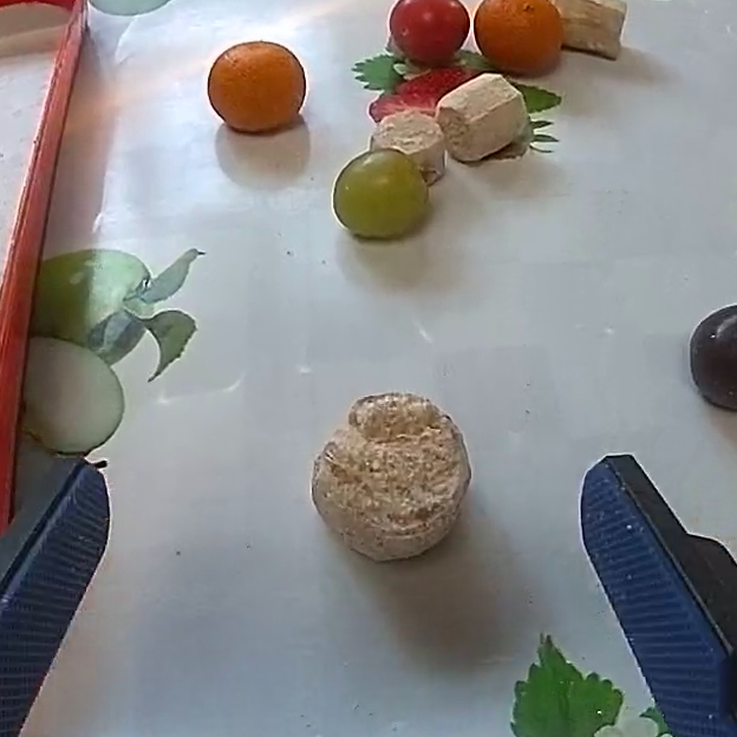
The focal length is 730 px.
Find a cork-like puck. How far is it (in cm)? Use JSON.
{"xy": [392, 476], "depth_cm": 14.2}
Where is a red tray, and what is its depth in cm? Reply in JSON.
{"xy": [24, 246], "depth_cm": 19.1}
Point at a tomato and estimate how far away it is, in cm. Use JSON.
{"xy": [430, 25], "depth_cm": 27.7}
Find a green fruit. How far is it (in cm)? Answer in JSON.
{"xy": [382, 191], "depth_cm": 21.0}
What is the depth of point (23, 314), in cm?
18.3
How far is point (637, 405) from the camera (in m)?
0.180
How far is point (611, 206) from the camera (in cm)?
23.2
